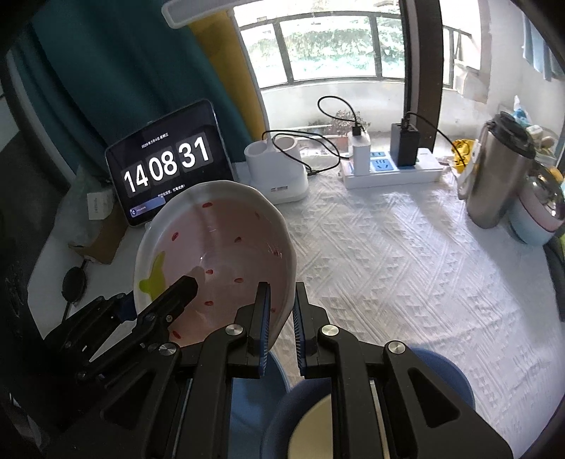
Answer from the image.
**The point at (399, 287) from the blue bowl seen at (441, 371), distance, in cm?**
13.3

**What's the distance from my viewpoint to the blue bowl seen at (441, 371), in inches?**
3.9

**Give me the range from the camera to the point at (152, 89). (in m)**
0.292

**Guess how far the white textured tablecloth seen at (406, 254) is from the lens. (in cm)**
24.8

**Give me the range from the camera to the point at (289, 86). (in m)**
1.521

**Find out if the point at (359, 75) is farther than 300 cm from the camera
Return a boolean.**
False

